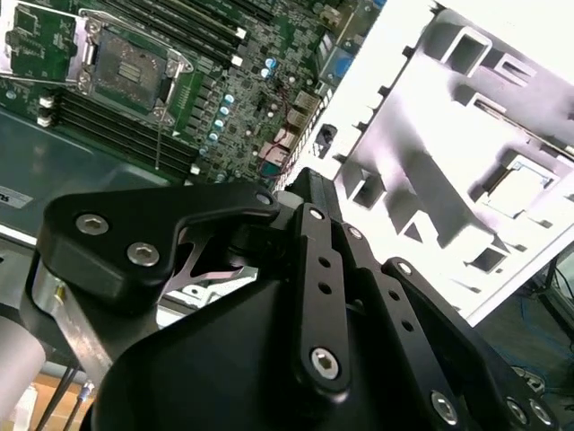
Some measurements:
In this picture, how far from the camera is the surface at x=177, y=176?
37.4 centimeters from the camera.
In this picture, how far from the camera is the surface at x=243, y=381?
6.3 centimeters from the camera.
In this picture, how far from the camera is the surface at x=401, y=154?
37.1 centimeters from the camera.
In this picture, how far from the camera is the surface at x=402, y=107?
34.5 centimeters from the camera.
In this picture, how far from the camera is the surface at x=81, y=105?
33.9 centimeters from the camera.
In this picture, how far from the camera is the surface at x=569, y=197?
39.6 centimeters from the camera.
